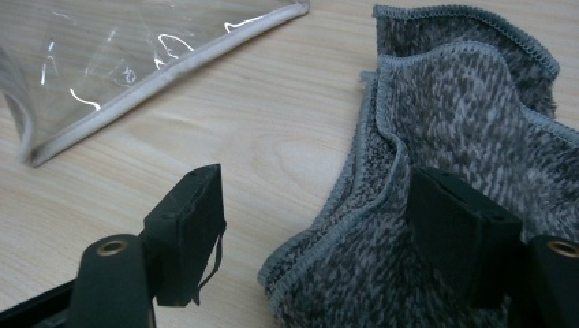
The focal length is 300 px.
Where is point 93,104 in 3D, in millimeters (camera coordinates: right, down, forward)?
(-123, -37, 185)

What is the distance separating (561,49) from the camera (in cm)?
19.3

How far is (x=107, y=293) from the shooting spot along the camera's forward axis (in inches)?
1.95

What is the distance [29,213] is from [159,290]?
13.4cm

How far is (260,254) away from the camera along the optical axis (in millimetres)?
137

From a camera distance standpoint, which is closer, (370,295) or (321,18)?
(370,295)

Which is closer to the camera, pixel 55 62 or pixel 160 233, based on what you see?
pixel 160 233

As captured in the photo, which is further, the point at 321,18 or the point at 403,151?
the point at 321,18

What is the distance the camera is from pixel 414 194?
9.1cm

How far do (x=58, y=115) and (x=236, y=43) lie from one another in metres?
0.12

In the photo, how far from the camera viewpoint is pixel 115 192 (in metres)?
0.15

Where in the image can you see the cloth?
(464,122)

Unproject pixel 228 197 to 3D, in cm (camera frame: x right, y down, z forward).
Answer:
(-3.1, 1.7, 15.1)

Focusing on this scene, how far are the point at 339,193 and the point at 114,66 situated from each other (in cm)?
17.5

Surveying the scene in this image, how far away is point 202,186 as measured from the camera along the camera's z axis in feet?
0.27

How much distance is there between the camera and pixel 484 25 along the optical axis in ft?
0.45

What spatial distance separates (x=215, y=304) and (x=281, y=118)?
103 millimetres

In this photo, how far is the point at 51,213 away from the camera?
15.1cm
